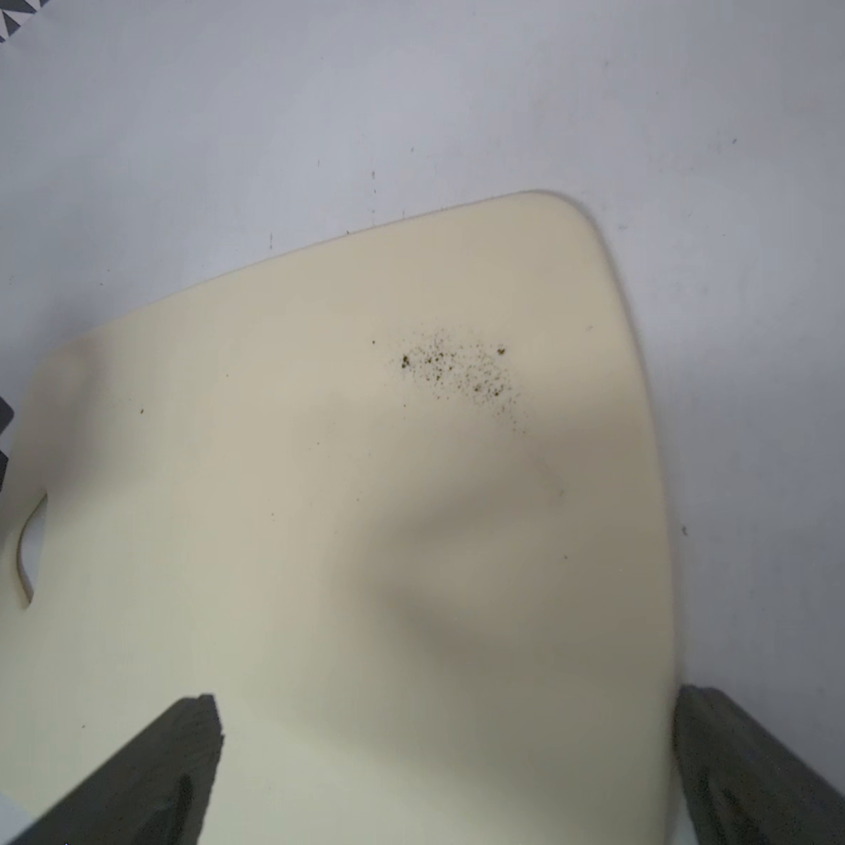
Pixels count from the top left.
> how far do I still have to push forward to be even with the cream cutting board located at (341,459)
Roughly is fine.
Something like 0.06 m.
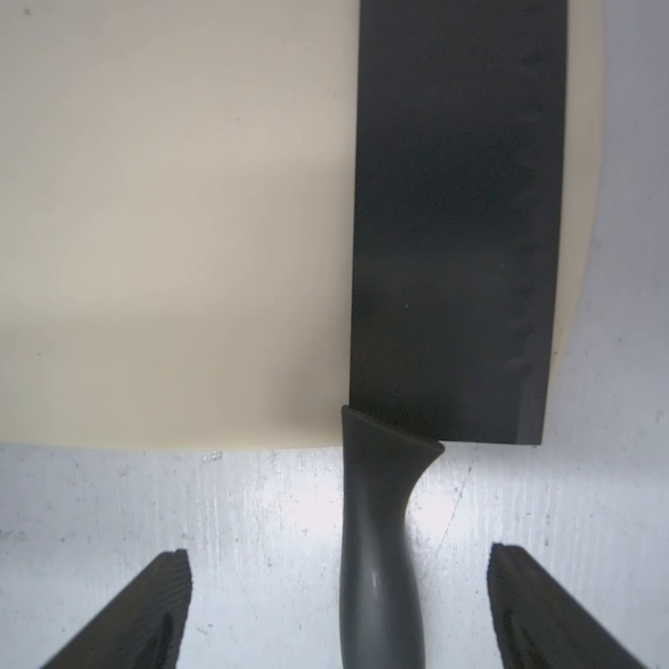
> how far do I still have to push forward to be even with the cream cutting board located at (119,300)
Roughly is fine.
Something like 0.07 m.
